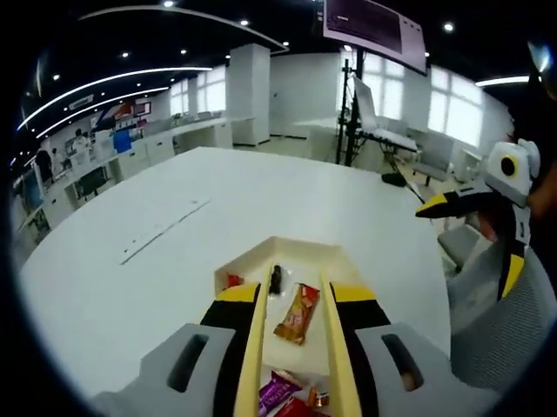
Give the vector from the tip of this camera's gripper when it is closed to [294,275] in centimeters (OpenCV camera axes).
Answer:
(0.6, 5.6, 14.0)

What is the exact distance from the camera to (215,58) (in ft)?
11.872

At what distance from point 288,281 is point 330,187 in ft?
1.170

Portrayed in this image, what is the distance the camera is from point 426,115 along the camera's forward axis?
118.83 inches

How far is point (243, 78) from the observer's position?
3.432 meters

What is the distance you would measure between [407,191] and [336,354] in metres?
0.638

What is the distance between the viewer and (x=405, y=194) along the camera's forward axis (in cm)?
52.8

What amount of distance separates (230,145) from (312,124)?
1.674 m

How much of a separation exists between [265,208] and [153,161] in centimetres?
211.8

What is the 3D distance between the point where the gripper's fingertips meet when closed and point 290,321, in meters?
0.108

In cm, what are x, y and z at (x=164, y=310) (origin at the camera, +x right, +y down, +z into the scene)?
(-18.8, 15.4, 18.7)

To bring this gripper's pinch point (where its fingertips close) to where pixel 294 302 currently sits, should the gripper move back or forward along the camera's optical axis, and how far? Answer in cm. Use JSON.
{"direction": "forward", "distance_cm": 8.5}

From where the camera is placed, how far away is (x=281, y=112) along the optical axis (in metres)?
4.407

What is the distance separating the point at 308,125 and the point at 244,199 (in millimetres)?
1839

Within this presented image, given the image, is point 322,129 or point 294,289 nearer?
point 294,289

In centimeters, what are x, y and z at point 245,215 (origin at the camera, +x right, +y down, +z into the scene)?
(-10.5, 2.1, 40.8)

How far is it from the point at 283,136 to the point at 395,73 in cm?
342.4

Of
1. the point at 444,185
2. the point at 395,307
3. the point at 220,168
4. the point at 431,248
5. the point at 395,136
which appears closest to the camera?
the point at 395,307

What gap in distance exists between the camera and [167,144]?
1843 millimetres

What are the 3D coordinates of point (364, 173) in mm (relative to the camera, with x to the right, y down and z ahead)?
(278, -125, 665)

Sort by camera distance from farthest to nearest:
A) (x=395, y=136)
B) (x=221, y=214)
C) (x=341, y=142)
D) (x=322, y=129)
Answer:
(x=322, y=129), (x=341, y=142), (x=395, y=136), (x=221, y=214)

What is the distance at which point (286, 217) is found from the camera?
404 mm

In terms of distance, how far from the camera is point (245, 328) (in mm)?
62

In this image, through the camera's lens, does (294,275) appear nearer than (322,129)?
Yes

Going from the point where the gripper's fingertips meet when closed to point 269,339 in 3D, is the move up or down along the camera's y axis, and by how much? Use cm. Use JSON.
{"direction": "down", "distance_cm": 10.9}

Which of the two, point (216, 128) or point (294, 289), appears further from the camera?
point (216, 128)

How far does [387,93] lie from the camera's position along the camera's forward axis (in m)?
3.227
